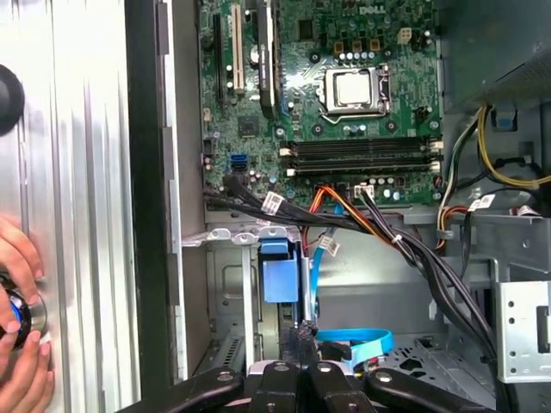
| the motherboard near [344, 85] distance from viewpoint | 13.6in |
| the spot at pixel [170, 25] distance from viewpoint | 8.0in |
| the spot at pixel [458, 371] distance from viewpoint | 11.7in |
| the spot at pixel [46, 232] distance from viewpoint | 15.0in |
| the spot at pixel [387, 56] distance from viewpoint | 13.7in |
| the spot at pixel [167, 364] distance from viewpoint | 7.8in |
